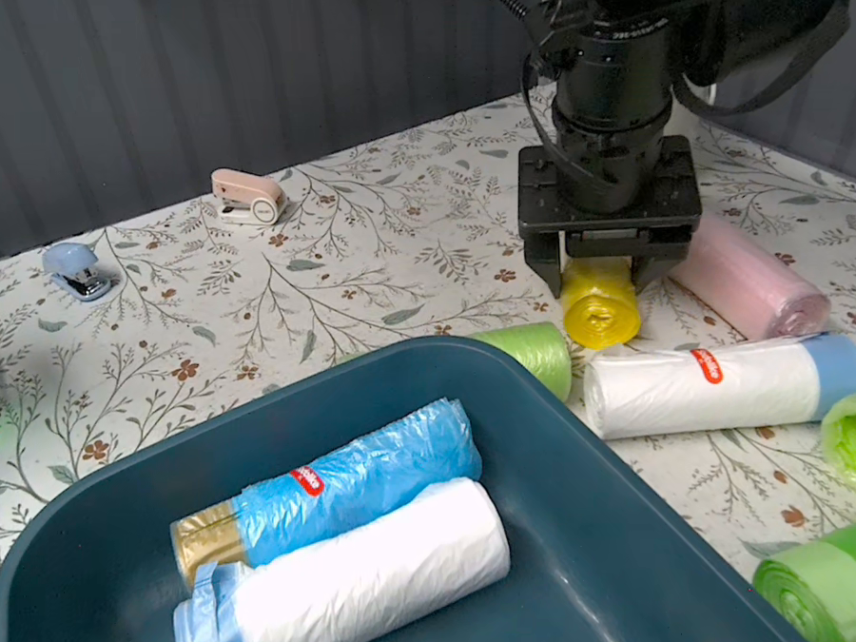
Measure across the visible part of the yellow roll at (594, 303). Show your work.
Actual size ≈ 4.7 cm
Edges: (562, 308), (637, 297)
Size in the image = √((637 - 562)² + (308 - 297)²) = 76 px
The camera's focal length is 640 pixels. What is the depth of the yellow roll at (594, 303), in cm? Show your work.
Distance from the camera = focal length · actual size / size in the image = 640 · 4.7 / 76 = 39.6 cm
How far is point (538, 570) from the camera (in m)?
0.314
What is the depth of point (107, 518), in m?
0.295
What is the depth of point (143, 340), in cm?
48.7
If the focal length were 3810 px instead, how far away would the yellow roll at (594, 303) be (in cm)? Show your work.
Distance from the camera = focal length · actual size / size in the image = 3810 · 4.7 / 76 = 235.6 cm
